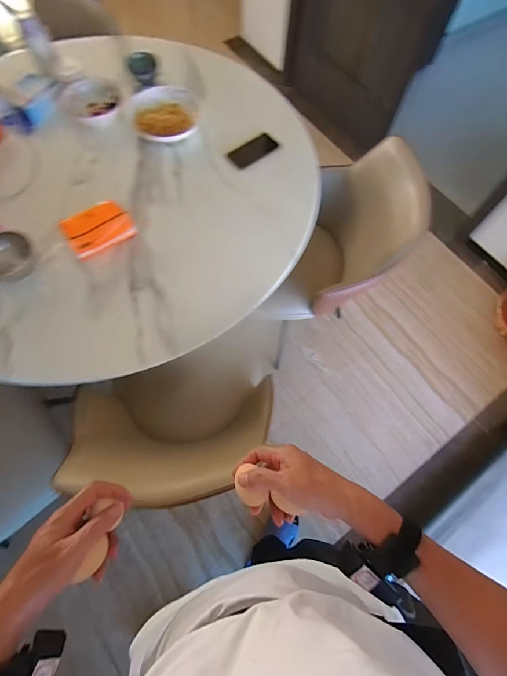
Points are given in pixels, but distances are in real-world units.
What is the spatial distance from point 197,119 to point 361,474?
1.383m

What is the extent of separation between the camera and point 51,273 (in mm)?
824

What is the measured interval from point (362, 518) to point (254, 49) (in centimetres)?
270.6

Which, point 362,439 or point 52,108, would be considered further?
point 362,439

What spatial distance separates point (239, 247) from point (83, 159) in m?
0.499

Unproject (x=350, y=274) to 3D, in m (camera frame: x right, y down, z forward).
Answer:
(0.328, -0.214, 1.145)

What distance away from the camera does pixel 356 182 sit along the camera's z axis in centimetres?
108.3

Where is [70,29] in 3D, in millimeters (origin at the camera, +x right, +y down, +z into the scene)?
(-578, -976, 1077)

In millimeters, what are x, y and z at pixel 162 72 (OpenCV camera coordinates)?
(-294, -859, 1099)

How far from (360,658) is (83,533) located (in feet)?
0.973

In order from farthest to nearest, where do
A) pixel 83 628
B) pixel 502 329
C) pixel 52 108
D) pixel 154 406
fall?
pixel 502 329 > pixel 83 628 > pixel 52 108 > pixel 154 406

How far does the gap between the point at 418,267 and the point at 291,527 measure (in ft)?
4.260

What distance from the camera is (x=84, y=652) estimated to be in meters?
1.132

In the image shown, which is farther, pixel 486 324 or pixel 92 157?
pixel 486 324

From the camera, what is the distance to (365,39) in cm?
185.1

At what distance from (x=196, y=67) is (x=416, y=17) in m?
1.188

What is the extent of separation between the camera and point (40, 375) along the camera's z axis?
2.472ft

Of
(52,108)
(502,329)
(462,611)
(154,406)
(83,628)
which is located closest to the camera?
(462,611)

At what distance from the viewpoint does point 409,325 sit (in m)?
1.688

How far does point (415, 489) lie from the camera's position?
4.349ft

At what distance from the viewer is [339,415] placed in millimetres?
1469

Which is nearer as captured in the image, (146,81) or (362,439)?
(146,81)

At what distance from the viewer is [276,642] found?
29.4 centimetres
